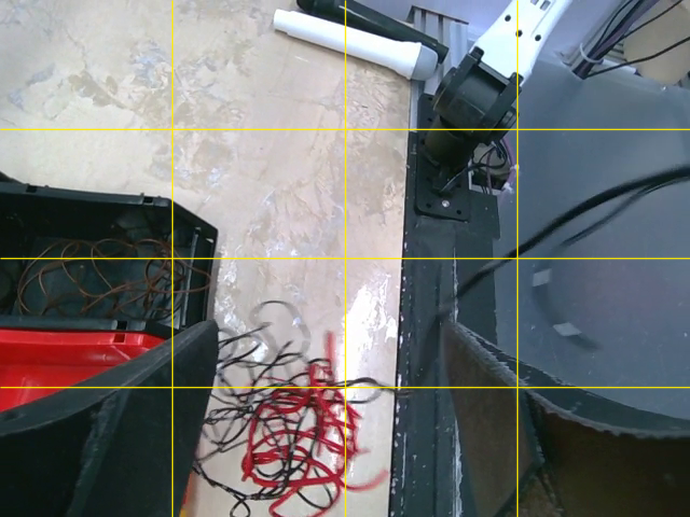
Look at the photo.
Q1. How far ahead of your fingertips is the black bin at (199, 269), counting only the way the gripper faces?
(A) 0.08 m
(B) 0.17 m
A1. (B) 0.17 m

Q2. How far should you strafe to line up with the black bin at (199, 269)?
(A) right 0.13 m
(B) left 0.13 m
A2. (B) left 0.13 m

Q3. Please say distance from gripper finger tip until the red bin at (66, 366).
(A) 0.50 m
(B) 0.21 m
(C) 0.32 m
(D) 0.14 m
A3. (C) 0.32 m

